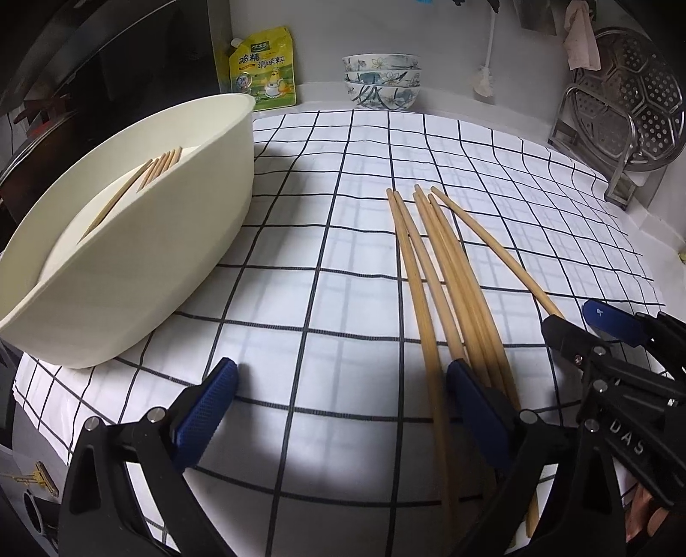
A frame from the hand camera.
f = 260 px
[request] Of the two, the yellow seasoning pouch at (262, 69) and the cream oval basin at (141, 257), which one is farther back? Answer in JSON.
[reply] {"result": "yellow seasoning pouch"}
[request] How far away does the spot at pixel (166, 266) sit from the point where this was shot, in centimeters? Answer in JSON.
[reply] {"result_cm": 10.1}
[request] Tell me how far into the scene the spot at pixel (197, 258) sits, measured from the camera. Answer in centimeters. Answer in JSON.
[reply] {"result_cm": 12.1}
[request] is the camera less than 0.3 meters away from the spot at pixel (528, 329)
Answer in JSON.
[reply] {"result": true}
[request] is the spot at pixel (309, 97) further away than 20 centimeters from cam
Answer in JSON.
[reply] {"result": true}
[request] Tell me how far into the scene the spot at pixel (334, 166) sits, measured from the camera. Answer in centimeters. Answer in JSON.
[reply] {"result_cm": 22.9}
